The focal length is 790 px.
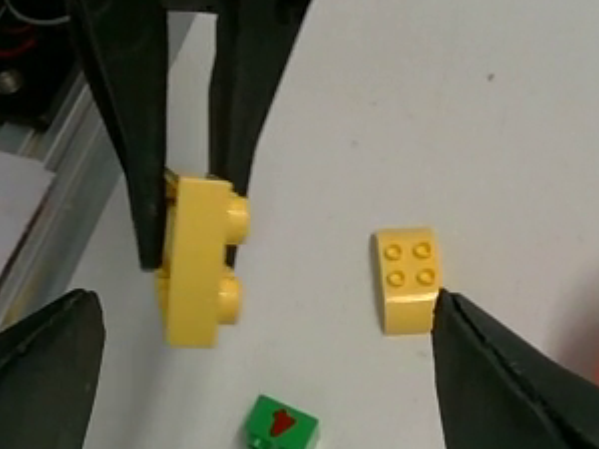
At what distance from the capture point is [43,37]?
0.528 m

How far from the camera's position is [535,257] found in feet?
1.467

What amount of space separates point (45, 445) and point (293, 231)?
13.62 inches

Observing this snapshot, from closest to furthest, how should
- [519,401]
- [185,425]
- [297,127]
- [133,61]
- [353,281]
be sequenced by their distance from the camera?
[519,401] → [133,61] → [185,425] → [353,281] → [297,127]

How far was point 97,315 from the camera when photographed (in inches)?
5.88

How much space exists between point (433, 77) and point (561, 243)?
141 mm

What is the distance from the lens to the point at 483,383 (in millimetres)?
112

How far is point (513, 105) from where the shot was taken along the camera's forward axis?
50.3cm

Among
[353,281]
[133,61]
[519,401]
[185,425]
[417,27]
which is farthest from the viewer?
[417,27]

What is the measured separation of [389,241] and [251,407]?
117mm

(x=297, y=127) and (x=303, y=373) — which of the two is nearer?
(x=303, y=373)

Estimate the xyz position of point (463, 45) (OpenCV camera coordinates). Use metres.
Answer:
(0.111, -0.121, 0.530)

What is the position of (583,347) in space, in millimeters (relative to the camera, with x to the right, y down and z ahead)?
(152, 66, 419)

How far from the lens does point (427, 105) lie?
505 millimetres

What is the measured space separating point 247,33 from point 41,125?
0.355 m

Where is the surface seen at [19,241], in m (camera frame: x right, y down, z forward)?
(-0.164, 0.010, 0.459)

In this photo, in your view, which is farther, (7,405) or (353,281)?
(353,281)

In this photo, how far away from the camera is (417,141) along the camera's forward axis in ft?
1.610

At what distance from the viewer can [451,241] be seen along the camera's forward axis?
454mm

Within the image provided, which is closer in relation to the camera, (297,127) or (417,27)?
(297,127)

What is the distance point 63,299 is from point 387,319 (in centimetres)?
29.9

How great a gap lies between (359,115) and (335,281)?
0.390 feet

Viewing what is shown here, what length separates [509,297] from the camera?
435mm
